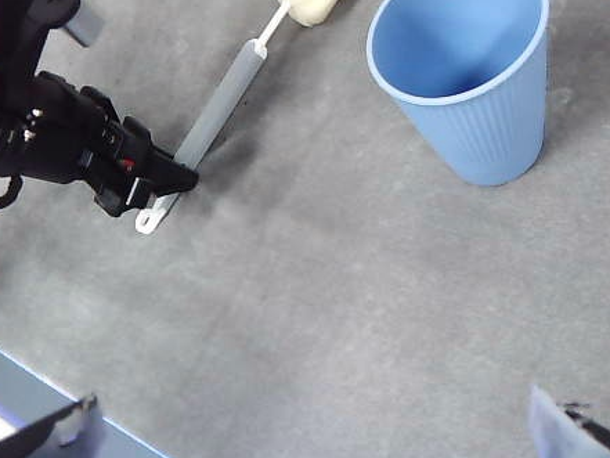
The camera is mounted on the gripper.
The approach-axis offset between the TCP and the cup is 0.246 m.
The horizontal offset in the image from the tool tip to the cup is 0.073 m to the right.
